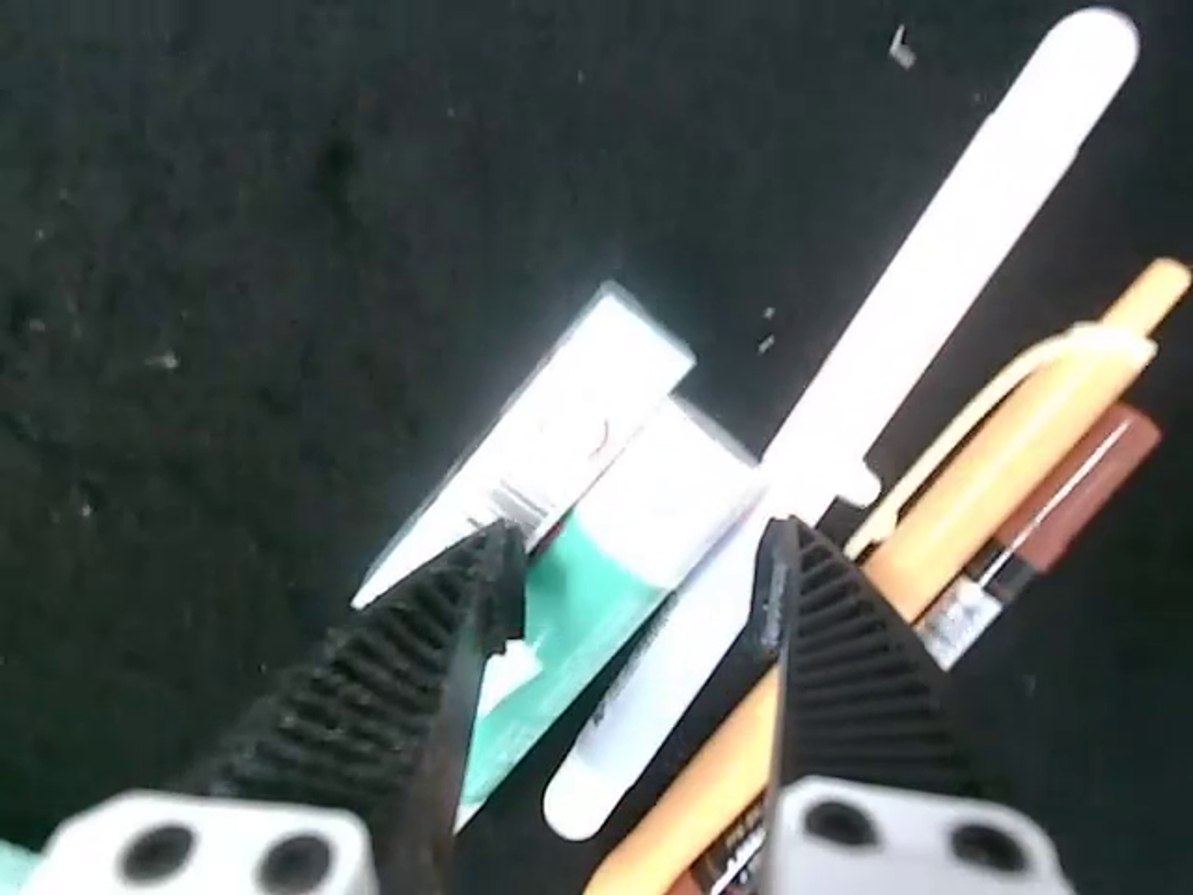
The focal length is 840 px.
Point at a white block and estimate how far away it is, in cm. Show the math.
Pixel: (550, 439)
Opposite edges: (480, 440), (566, 512)
Apparent size = sqrt((566 - 480)**2 + (512 - 440)**2) = 112 px
Actual size ~ 1.7 cm
Distance = focal length * actual size / apparent size = 840 * 1.7 / 112 = 12.8 cm
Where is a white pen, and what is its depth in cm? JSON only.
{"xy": [942, 280], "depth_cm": 11.7}
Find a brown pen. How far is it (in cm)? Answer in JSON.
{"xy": [1067, 489], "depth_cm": 12.4}
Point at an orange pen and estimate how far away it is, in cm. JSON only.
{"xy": [1007, 439], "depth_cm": 12.2}
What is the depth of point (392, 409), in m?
0.134
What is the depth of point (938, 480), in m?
0.128
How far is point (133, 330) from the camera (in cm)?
13.2
